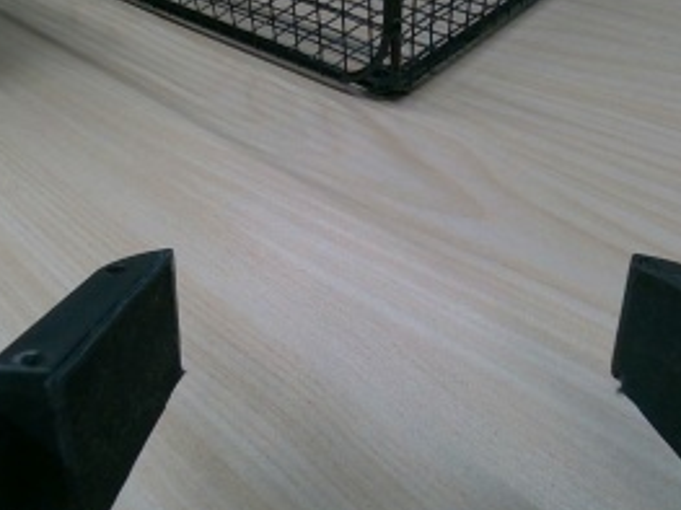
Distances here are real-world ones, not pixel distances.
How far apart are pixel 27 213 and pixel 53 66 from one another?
0.102 m

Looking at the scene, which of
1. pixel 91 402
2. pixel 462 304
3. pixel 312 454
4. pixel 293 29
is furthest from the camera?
pixel 293 29

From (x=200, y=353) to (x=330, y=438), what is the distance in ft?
0.136

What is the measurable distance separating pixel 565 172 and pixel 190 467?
0.479 feet

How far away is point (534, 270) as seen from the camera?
16.0 cm

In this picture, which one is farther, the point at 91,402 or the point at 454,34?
the point at 454,34

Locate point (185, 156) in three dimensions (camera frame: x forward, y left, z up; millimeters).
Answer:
(204, 57, 36)

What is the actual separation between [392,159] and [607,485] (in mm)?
119

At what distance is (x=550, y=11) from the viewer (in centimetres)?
26.6

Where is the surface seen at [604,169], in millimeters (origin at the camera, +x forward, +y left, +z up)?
(187, -89, 29)

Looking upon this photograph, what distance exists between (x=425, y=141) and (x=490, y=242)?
53 mm

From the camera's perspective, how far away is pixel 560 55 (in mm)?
238

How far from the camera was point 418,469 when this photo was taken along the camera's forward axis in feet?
0.408

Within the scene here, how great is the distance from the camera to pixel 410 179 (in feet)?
0.620

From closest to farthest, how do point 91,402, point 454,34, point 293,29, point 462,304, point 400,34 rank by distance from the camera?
point 91,402, point 462,304, point 400,34, point 454,34, point 293,29

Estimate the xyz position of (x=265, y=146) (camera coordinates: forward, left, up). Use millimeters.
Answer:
(205, 27, 40)

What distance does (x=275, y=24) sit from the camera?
0.266m

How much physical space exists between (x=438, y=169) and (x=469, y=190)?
0.046 ft

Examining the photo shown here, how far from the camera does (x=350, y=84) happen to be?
0.754 feet

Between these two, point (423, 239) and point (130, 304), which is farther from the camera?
point (423, 239)

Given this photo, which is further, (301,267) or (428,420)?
(301,267)

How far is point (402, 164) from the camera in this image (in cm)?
19.5

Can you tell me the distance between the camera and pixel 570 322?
14.8 centimetres
